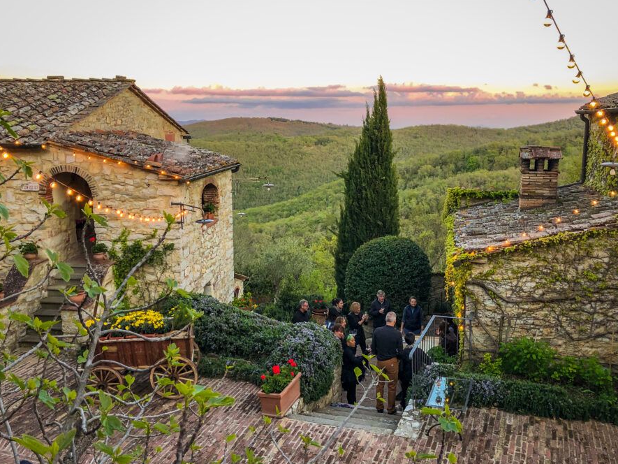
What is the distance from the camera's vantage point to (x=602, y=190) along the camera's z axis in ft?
38.3

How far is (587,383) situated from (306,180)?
36931 millimetres

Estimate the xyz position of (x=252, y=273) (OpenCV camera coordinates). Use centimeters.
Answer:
(-197, 146, 1921)

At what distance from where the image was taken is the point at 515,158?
41.4m

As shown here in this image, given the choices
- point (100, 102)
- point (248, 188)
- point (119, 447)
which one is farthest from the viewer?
point (248, 188)

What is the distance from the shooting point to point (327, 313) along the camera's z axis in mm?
15234

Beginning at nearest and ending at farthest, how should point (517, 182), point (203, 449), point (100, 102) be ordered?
point (203, 449), point (100, 102), point (517, 182)

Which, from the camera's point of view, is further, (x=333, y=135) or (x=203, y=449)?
(x=333, y=135)

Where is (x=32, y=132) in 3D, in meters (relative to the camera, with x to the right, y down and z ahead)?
(-5.76, -2.07, 11.65)

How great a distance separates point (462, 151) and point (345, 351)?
38833 millimetres

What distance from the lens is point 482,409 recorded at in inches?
334

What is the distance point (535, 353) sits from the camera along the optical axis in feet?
29.3

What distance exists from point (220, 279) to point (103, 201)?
4.15 metres

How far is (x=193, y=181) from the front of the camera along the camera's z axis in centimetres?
1234

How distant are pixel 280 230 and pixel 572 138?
1047 inches

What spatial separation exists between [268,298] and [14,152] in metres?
9.41

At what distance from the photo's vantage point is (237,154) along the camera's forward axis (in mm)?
44425

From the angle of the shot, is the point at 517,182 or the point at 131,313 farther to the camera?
the point at 517,182

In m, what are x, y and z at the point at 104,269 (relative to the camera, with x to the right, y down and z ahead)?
(-4.29, 0.79, 11.62)

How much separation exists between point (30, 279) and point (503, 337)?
9239mm

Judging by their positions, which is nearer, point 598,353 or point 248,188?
point 598,353

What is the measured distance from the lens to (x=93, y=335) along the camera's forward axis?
3425 mm

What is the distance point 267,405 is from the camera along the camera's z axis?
28.2 ft
